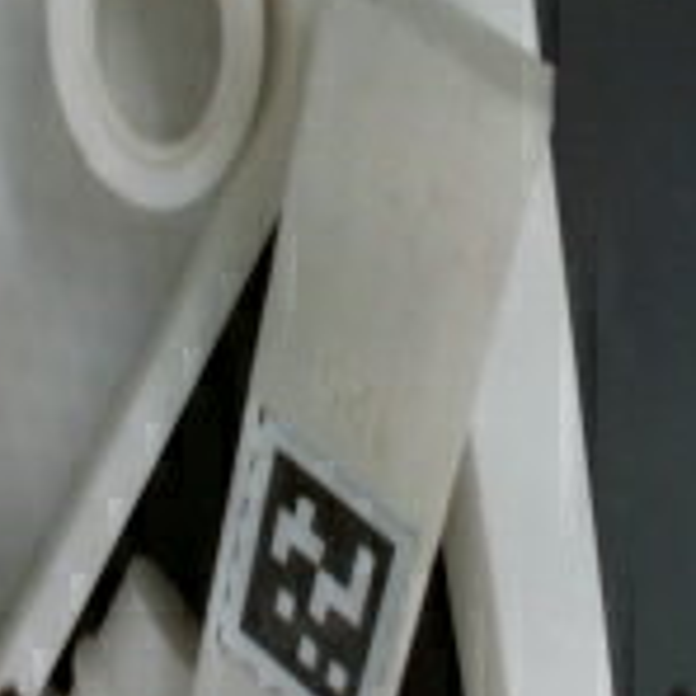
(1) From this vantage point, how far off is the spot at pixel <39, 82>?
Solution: 13.4 cm.
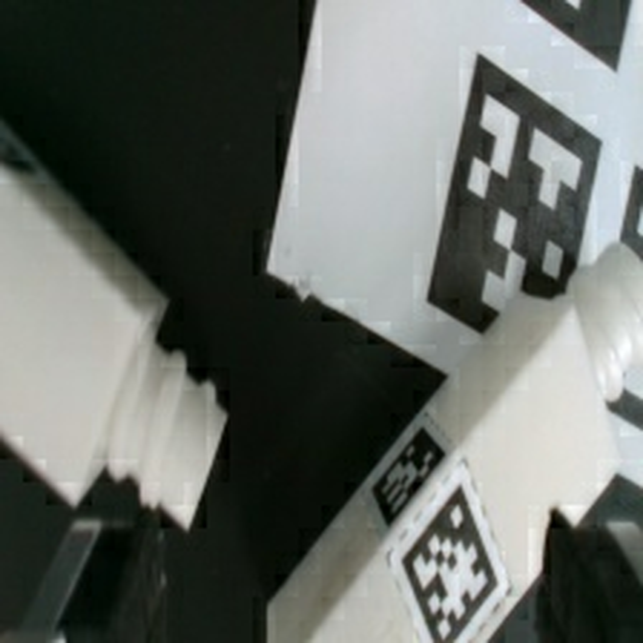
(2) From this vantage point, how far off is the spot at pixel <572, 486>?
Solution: 12.5 cm.
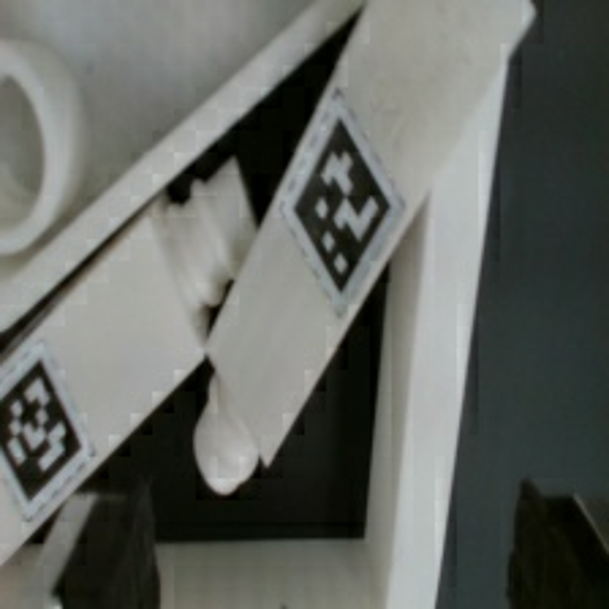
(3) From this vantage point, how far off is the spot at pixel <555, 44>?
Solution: 16.6 cm.
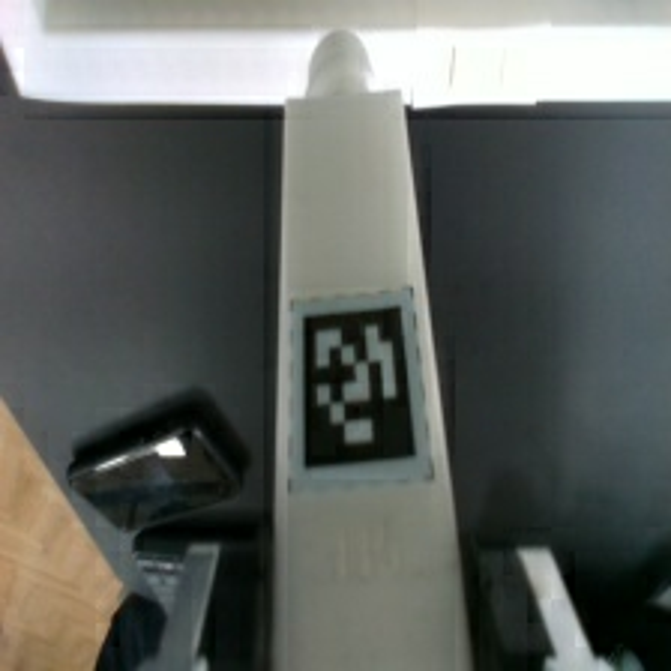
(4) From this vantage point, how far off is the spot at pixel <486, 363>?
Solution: 33.2 cm.
